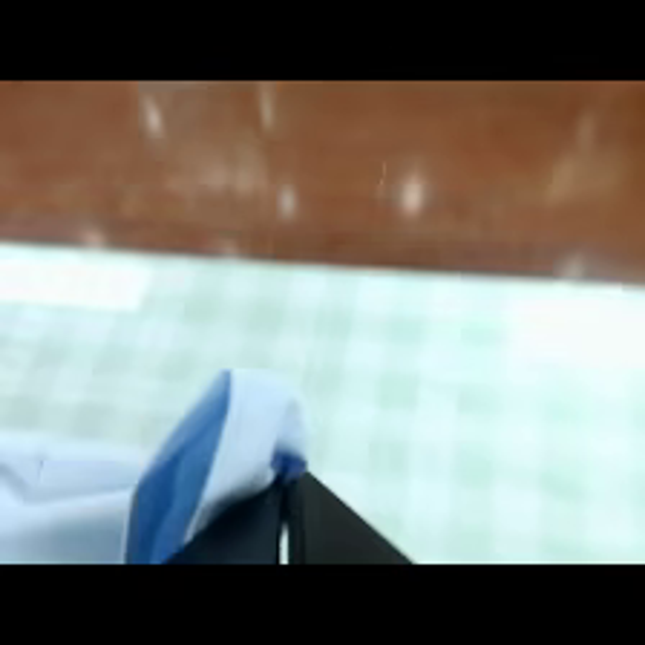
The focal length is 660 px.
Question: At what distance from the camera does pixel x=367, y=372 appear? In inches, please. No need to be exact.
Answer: 27 inches.

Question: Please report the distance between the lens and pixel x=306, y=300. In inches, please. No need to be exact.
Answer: 30 inches.

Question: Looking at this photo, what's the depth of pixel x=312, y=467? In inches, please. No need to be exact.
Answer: 26 inches.

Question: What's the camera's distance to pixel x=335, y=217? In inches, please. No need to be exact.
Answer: 33 inches.

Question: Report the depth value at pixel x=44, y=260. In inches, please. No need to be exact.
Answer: 33 inches.

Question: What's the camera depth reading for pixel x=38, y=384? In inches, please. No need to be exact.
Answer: 29 inches.

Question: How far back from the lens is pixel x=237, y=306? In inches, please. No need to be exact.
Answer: 30 inches.

